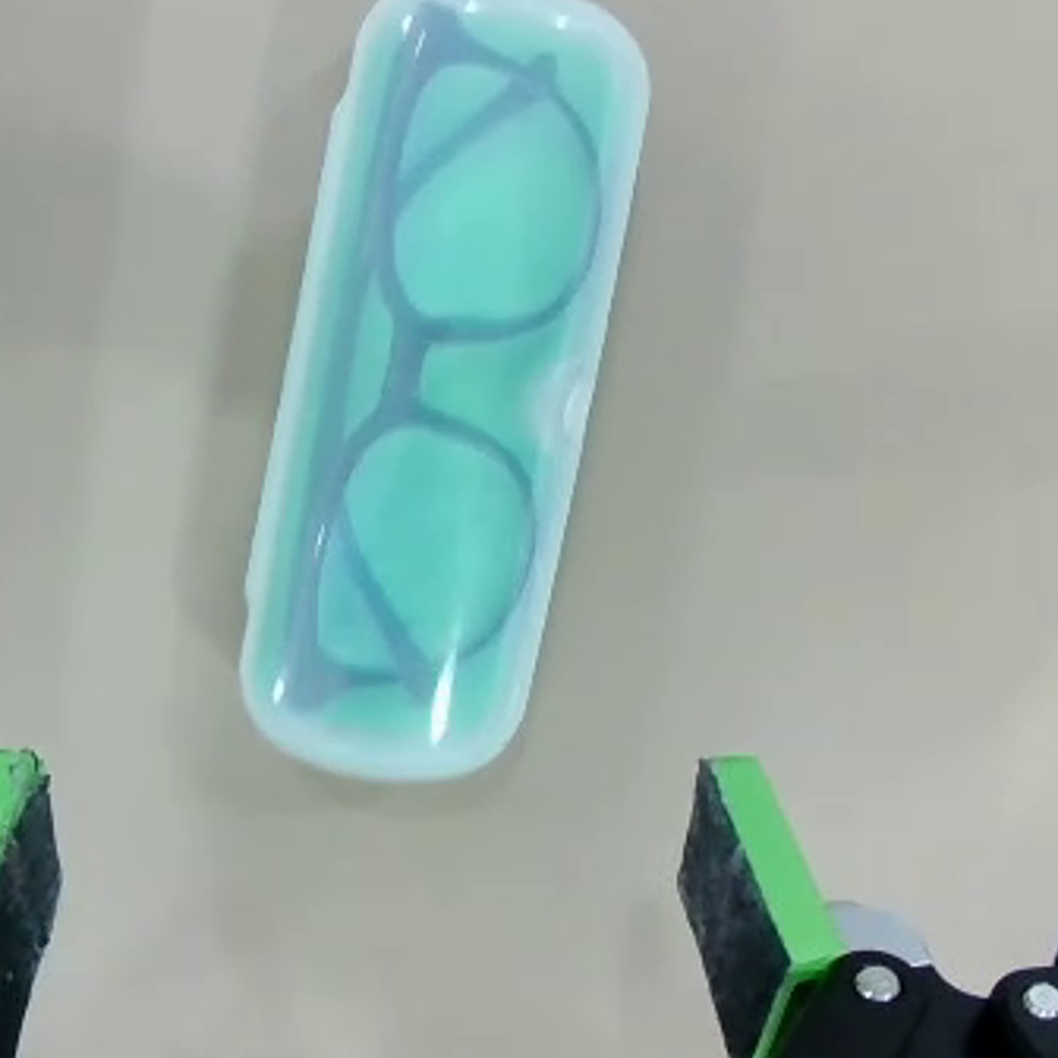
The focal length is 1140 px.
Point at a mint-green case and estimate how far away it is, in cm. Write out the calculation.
Position in the image: (439, 385)
Endpoints: (290, 349), (590, 407)
Span in the image = √((590 − 290)² + (407 − 349)²) = 306 px
True span ≈ 6.2 cm
Distance from the camera = focal length × true span / span in the image = 1140 × 6.2 / 306 = 23.1 cm
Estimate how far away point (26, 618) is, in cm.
24.7
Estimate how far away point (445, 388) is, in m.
0.22
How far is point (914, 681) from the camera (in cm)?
27.0
